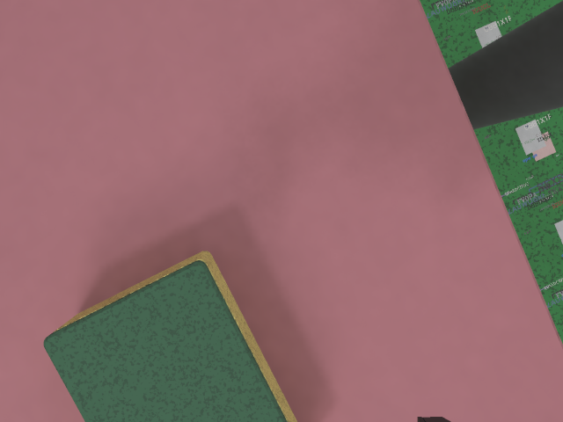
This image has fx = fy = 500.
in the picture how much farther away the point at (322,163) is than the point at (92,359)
About 4.0 cm further away.
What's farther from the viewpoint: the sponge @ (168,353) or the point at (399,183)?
The point at (399,183), I'd say.
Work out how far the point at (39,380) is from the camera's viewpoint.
Somewhere near 22.3 cm.
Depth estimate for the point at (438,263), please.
Roughly 23.4 cm.
